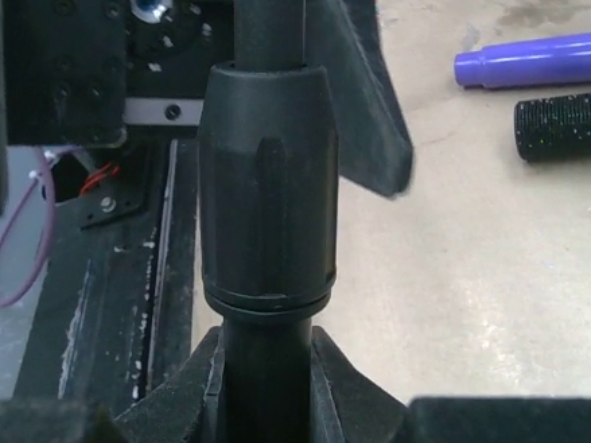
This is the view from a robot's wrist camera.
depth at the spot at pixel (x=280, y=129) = 90 mm
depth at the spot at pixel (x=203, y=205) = 100 mm
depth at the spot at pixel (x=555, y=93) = 421 mm
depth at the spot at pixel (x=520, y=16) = 486 mm
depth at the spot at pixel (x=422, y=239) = 393 mm
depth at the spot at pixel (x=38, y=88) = 180 mm
